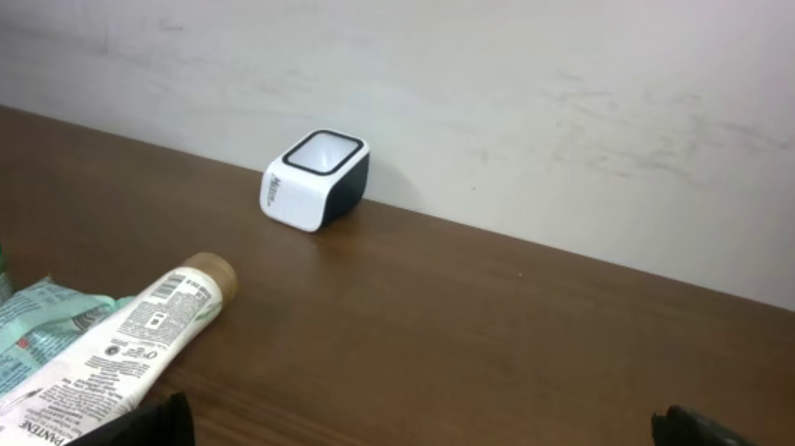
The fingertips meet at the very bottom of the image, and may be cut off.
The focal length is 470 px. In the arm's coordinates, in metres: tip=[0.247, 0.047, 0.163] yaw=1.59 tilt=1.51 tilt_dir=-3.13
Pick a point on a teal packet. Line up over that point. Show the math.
Teal packet: pixel (10, 339)
Where the gripper would land: below the picture
Gap right in the picture ~ -0.218 m
Gap up in the picture ~ 0.148 m
Picture right, in the arm's axes = (cos(yaw), sin(yaw)) = (cos(1.59), sin(1.59)) = (-0.019, 1.000)
Picture up, in the arm's axes = (-sin(yaw), cos(yaw)) = (-1.000, -0.019)
Move = gap right * picture right + gap up * picture up = -0.218 * (-0.019, 1.000) + 0.148 * (-1.000, -0.019) = (-0.144, -0.221) m
Goal = tip + move = (0.247, 0.047) + (-0.144, -0.221) = (0.103, -0.174) m
Length of the move = sqrt((-0.144)**2 + (-0.221)**2) = 0.264 m
Lined up already (within 0.02 m)? 0.264 >= 0.02, so no
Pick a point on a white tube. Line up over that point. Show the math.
White tube: pixel (91, 384)
Where the gripper would land: below the picture
Gap right in the picture ~ -0.165 m
Gap up in the picture ~ 0.132 m
Picture right, in the arm's axes = (cos(yaw), sin(yaw)) = (cos(1.59), sin(1.59)) = (-0.019, 1.000)
Picture up, in the arm's axes = (-sin(yaw), cos(yaw)) = (-1.000, -0.019)
Move = gap right * picture right + gap up * picture up = -0.165 * (-0.019, 1.000) + 0.132 * (-1.000, -0.019) = (-0.129, -0.168) m
Goal = tip + move = (0.247, 0.047) + (-0.129, -0.168) = (0.118, -0.121) m
Length of the move = sqrt((-0.129)**2 + (-0.168)**2) = 0.212 m
Lined up already (within 0.02 m)? 0.212 >= 0.02, so no
